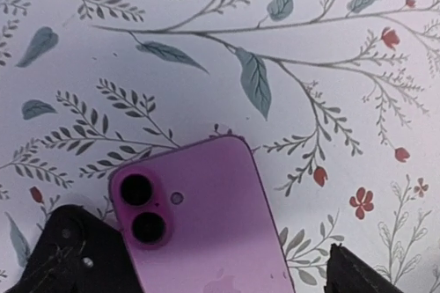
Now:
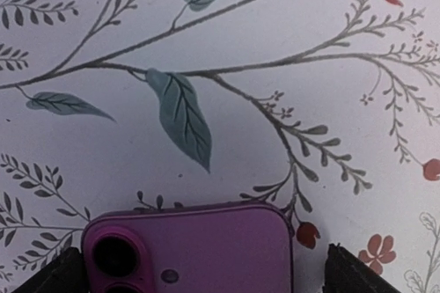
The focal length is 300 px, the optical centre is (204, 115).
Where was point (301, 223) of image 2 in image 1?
[317, 167]
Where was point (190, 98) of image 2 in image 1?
[262, 72]
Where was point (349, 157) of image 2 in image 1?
[351, 131]
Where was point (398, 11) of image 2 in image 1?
[392, 53]
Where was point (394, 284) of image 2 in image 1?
[371, 230]
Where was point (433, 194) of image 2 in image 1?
[400, 170]
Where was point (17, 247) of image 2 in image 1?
[89, 156]
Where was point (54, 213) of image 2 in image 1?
[139, 130]
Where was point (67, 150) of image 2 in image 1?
[165, 86]
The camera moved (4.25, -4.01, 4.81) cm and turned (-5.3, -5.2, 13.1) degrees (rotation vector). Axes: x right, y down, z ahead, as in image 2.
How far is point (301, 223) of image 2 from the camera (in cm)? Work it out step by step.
In image 1: (317, 167)
Lens distortion: too large to triangulate
Depth by eye ≈ 9.7 cm
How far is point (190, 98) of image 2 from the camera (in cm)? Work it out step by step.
In image 1: (262, 72)
Lens distortion: small
Without the rotation = (262, 72) rotated by (5.3, 5.2, -13.1) degrees = (277, 26)
Parallax in x = 277 − 190 = 87 px
Pixels from centre = 277 − 204 = 73 px
Depth = (focal length × move right − pixels from centre × move ahead) / parallax = (300 × 4.25 − 73 × 4.81) / 87 = (1275 − 351.13) / 87 = 923.87 / 87 = 10.6 cm
